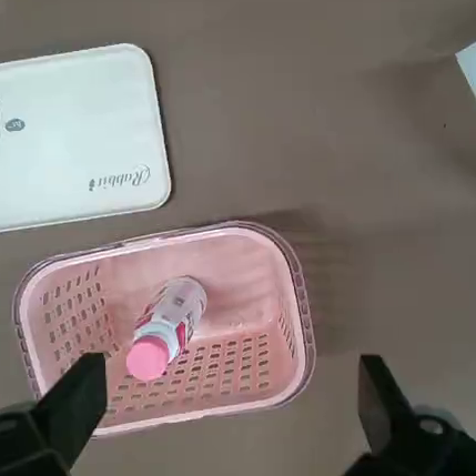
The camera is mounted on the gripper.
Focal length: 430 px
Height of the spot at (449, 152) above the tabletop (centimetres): 0.0
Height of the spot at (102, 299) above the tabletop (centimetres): 2.1
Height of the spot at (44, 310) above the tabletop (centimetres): 14.6
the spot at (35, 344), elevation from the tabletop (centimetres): 16.9
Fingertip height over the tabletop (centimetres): 44.3
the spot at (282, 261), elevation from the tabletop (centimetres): 17.6
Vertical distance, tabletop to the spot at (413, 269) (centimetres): 0.0
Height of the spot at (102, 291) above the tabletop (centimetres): 1.7
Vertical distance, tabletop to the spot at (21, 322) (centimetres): 17.4
